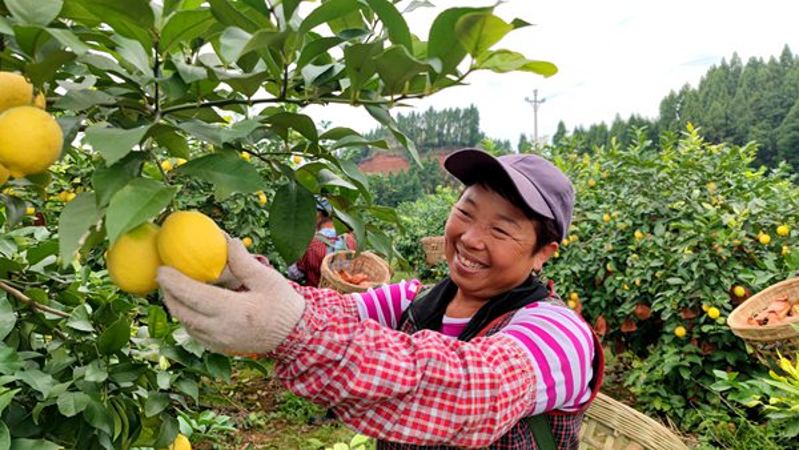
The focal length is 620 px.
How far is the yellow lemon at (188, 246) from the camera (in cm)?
66.1
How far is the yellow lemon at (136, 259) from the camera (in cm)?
66.0
